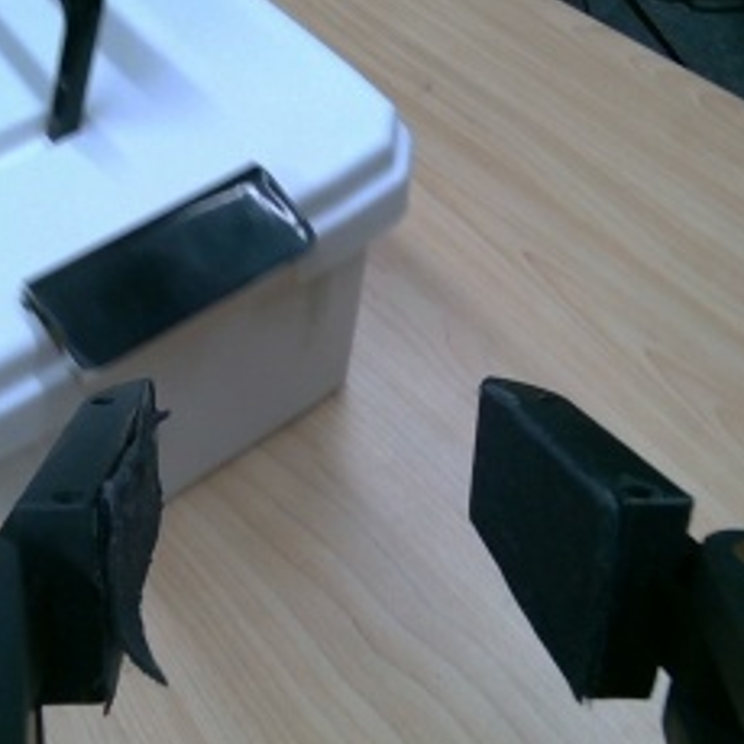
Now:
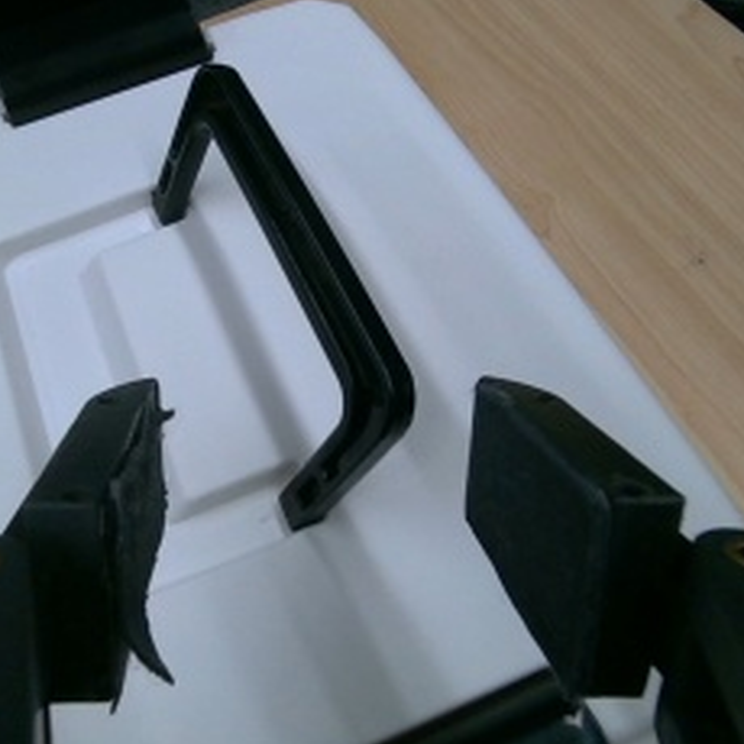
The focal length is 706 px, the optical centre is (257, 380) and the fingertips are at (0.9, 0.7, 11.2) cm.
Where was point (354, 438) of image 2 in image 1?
[73, 37]
